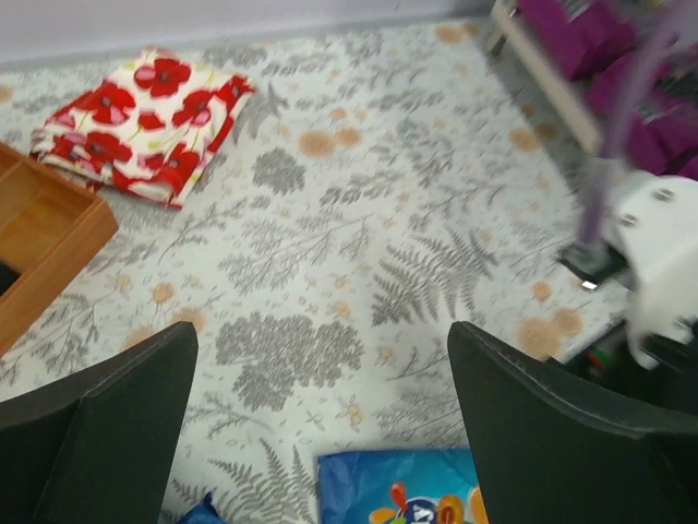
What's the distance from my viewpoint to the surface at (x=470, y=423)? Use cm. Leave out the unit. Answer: 12.8
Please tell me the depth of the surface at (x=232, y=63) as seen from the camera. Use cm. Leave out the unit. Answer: 57.8
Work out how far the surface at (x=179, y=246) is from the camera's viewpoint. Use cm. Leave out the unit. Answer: 44.7
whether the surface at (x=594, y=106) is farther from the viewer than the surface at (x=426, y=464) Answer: Yes
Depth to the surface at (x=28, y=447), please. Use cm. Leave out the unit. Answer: 6.3
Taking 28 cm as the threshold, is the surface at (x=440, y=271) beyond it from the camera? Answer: Yes
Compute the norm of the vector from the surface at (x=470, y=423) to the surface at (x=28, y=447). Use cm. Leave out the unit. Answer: 10.3
